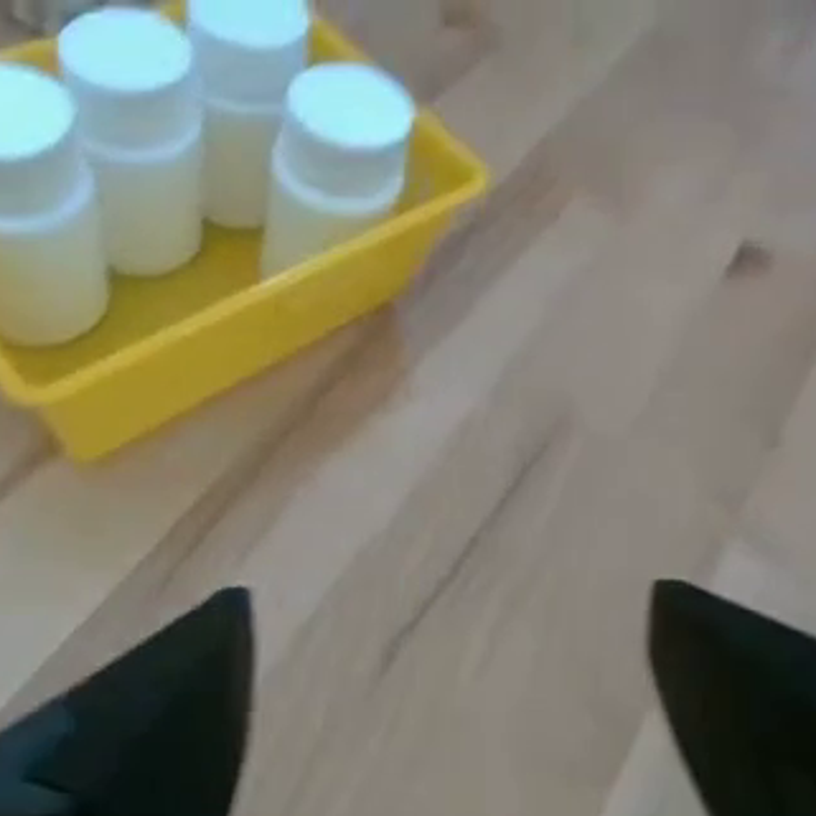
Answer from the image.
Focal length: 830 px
- Looking from the camera, on which side of the stored bottle at pixel (349, 105) would you fail to find the white bottle at pixel (16, 191), right or left?
- Right
- Keeping the white bottle at pixel (16, 191) visible while masking the stored bottle at pixel (349, 105), from which side of the image should a card slide in: left or right?
- Right
